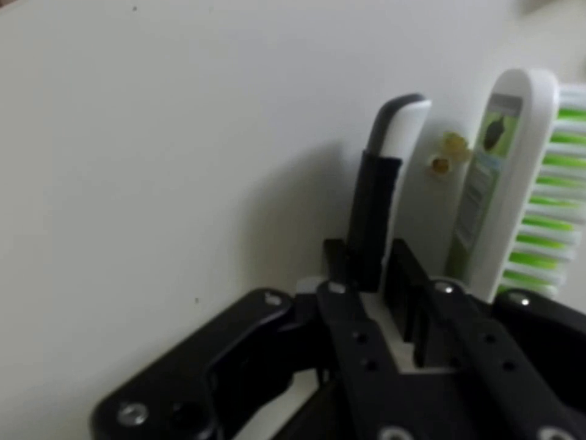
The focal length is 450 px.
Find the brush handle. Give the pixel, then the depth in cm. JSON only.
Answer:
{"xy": [380, 192], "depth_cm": 14.1}

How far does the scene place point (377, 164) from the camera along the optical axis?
13.9cm

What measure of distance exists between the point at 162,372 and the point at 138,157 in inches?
3.83

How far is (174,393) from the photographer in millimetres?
87

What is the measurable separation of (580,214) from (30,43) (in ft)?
0.62

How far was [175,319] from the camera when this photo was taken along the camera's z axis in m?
0.18

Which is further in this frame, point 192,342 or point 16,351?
point 16,351

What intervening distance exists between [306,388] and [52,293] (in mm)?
110

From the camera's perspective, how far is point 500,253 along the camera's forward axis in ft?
0.46

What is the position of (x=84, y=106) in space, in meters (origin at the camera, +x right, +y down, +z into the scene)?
(-0.076, -0.041, 0.162)

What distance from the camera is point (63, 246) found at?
0.564ft

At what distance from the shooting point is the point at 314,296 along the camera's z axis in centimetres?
13.2

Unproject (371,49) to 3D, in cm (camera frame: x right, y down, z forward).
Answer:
(2.8, -6.1, 16.3)

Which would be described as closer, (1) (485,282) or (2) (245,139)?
(1) (485,282)

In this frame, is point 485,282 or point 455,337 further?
point 485,282

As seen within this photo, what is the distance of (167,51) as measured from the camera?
16.0cm

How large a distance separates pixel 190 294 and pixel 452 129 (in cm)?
11.9

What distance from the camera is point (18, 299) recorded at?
0.575 feet
